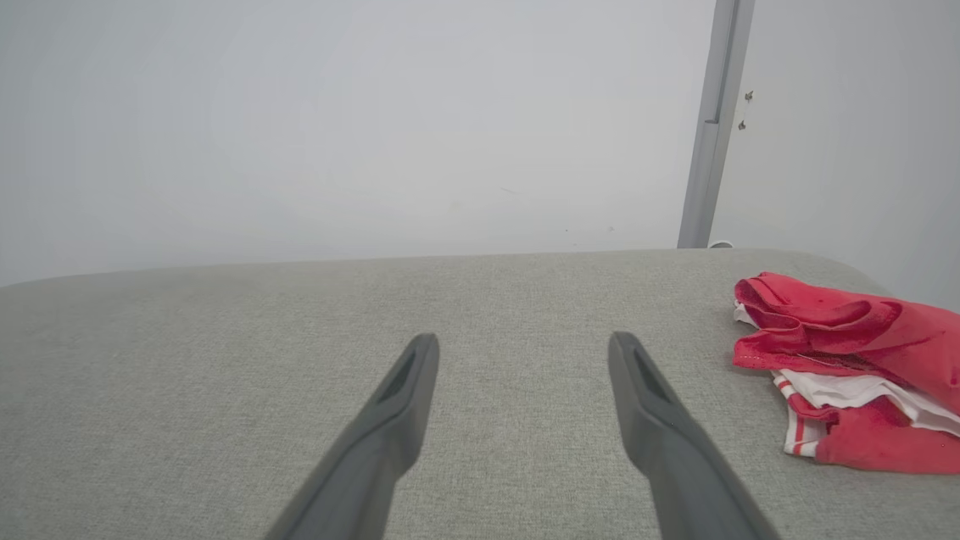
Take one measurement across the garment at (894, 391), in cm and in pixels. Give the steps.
Real size ≈ 9.1 cm
Edges: (878, 469), (912, 304)
Size in the image = √((912 − 878)² + (469 − 304)²) = 168 px
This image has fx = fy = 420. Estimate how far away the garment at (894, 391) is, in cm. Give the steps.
Depth = focal length × real size / size in the image = 420 × 9.1 / 168 = 22.8 cm
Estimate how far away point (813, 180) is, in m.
0.653
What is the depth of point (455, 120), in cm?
56.4
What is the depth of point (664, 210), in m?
0.629
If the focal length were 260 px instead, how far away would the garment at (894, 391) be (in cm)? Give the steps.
Depth = focal length × real size / size in the image = 260 × 9.1 / 168 = 14.1 cm
